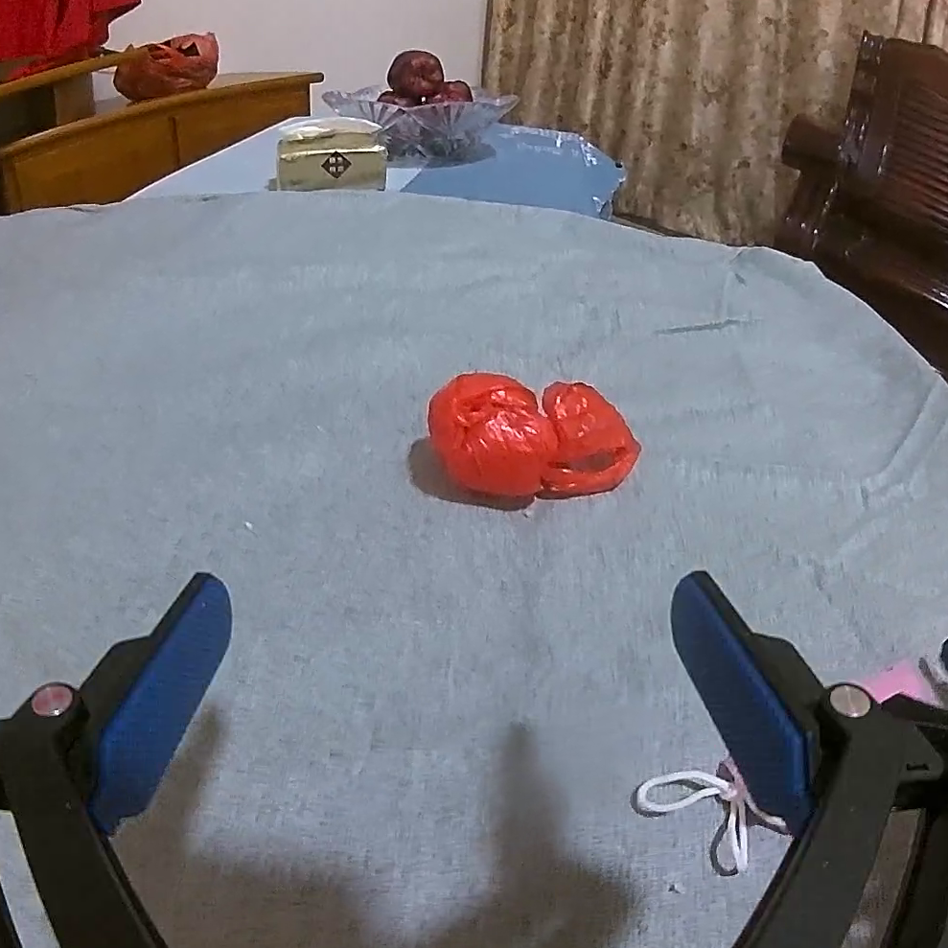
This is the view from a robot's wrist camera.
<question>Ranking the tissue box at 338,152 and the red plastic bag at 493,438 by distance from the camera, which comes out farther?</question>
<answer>The tissue box is more distant.</answer>
